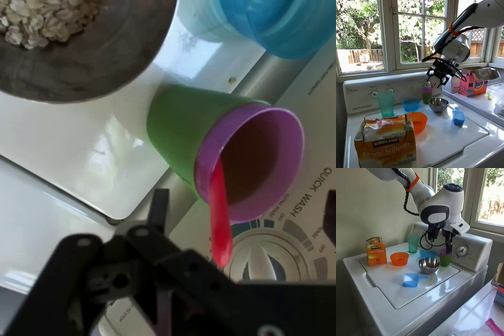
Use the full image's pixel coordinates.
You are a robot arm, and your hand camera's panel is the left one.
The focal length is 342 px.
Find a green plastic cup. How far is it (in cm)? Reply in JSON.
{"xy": [182, 122], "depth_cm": 22.3}
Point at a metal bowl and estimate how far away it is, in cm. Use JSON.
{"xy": [77, 77], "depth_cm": 18.5}
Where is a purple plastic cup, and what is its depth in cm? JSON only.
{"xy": [287, 149], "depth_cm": 23.3}
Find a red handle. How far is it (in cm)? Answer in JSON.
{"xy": [221, 224], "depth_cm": 15.1}
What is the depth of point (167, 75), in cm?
26.5
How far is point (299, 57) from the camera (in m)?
0.27
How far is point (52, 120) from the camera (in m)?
0.24
